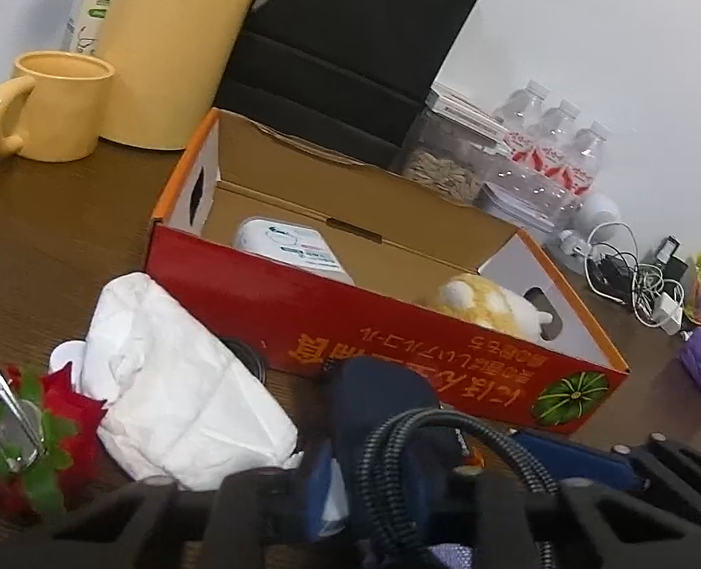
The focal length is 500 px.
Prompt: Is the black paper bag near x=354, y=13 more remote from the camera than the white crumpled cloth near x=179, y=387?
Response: Yes

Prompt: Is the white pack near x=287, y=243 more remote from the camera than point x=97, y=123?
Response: No

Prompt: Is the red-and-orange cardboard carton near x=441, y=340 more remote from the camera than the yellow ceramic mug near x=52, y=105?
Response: No

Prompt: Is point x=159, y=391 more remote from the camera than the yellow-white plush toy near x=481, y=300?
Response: No

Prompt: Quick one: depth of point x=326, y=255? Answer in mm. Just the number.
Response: 326

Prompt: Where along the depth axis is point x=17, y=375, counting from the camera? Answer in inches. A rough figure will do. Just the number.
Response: 6

